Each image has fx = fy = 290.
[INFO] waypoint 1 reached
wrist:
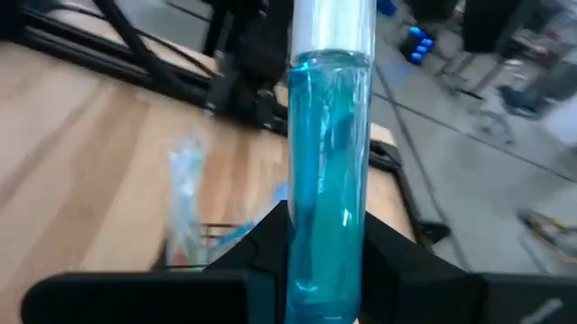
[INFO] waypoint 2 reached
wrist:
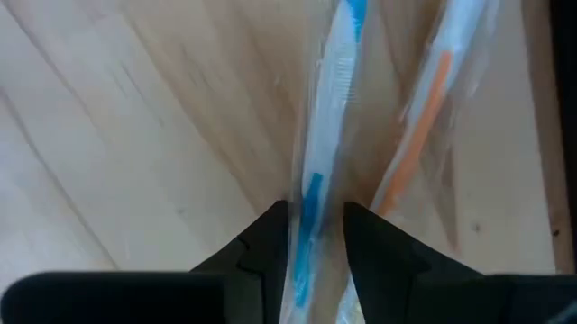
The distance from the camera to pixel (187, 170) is 10 cm.
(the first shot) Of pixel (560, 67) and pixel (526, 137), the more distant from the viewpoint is pixel (526, 137).
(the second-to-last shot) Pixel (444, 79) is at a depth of 463 cm.
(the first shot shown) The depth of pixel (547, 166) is 401 cm.
